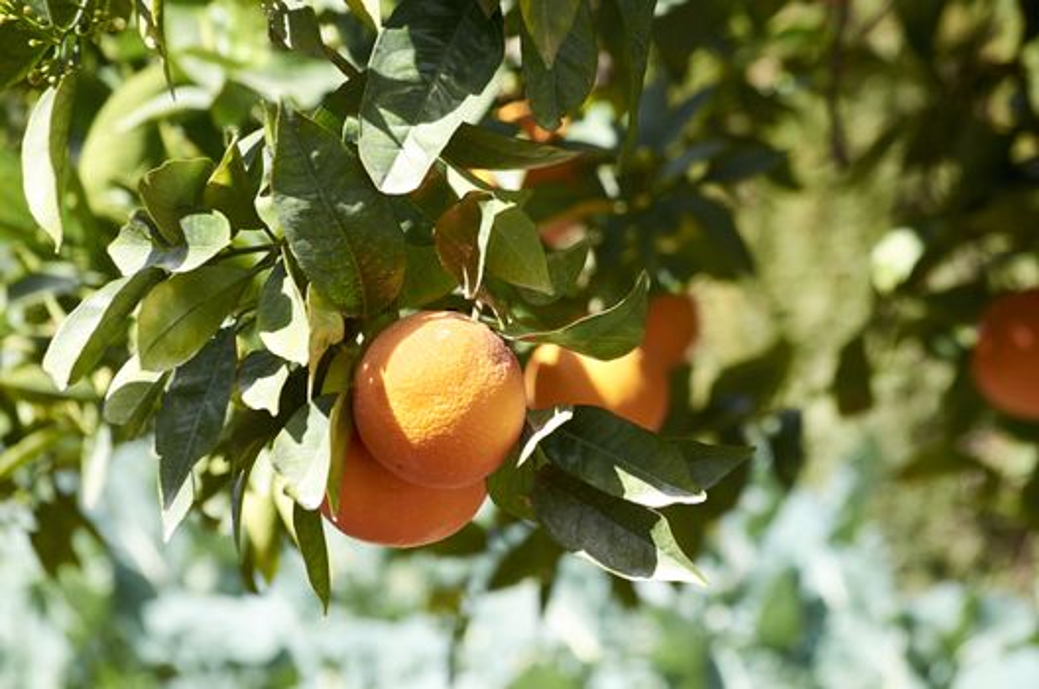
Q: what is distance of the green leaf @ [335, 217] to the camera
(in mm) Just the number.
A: 1116
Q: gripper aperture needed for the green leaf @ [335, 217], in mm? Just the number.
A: 44
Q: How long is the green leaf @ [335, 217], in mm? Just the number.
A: 94
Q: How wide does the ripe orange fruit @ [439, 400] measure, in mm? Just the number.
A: 72
